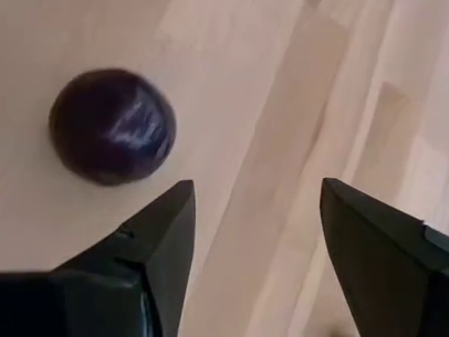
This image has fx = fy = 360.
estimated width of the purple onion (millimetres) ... 68
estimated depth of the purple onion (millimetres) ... 183
